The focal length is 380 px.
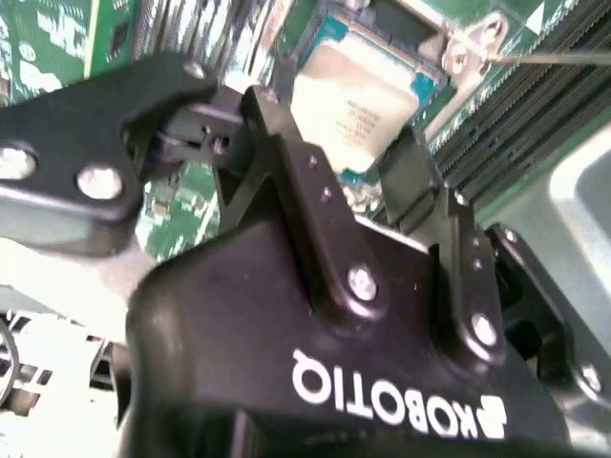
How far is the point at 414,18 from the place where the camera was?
11.9 centimetres

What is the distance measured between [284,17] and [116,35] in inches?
2.04

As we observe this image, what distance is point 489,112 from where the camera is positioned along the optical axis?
14.1cm

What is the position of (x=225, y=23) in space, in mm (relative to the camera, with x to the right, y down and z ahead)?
(-26, -67, 124)

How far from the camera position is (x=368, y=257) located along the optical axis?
0.068 metres

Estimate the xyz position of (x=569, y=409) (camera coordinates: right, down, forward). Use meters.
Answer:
(0.055, 0.038, 0.078)

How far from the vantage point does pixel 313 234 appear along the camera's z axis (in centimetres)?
6.6

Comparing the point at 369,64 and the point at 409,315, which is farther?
the point at 369,64

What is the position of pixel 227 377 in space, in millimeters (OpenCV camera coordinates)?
(-10, 19, 47)

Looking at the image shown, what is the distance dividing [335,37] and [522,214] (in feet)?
0.364

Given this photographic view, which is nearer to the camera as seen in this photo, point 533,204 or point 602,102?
point 602,102

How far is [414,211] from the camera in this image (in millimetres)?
116

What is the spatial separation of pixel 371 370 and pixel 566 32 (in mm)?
129

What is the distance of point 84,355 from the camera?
232mm

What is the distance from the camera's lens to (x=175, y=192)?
0.180 meters

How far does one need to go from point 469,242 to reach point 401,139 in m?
0.066

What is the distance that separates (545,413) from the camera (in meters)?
0.069

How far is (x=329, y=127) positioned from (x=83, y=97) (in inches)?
3.54

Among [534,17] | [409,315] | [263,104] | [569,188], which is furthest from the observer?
[569,188]

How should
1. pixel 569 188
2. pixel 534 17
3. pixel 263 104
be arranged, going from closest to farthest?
pixel 263 104, pixel 534 17, pixel 569 188

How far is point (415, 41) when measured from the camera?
4.89 inches

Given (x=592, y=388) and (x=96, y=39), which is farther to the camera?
(x=96, y=39)

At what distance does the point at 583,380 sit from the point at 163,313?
0.082m
